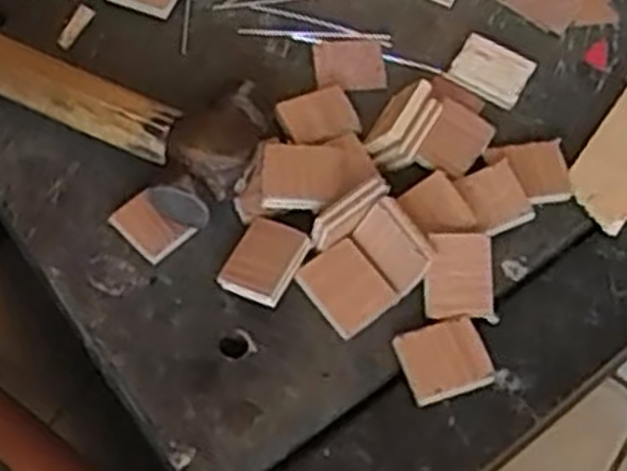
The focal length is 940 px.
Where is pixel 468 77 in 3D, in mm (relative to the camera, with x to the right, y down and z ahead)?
(52, -54, 318)

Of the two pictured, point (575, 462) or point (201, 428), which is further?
point (575, 462)

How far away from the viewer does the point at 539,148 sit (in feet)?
1.002

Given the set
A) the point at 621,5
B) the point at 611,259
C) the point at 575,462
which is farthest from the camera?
the point at 575,462

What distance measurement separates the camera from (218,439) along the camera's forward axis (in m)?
0.258

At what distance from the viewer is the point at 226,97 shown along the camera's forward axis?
0.283 meters

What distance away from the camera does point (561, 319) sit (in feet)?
0.942

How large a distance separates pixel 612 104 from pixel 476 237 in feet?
0.267

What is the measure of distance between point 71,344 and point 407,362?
0.272m

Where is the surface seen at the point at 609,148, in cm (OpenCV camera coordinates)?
(9.6, -2.9, 30.9)

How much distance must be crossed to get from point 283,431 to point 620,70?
0.572ft

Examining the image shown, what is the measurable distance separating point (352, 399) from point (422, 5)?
14.8 centimetres

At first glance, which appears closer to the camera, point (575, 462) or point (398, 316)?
point (398, 316)

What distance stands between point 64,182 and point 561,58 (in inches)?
6.95

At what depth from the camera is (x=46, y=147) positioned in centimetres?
29.1

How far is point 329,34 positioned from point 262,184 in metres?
0.069

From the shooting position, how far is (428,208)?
0.288 m

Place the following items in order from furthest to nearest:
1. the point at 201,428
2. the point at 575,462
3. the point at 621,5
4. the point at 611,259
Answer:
the point at 575,462, the point at 621,5, the point at 611,259, the point at 201,428

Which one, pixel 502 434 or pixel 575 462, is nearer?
pixel 502 434

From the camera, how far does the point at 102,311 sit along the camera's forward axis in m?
0.271

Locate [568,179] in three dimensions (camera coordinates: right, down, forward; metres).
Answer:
(0.081, -0.018, 0.302)

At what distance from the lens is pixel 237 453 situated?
257 mm

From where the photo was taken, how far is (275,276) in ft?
0.884
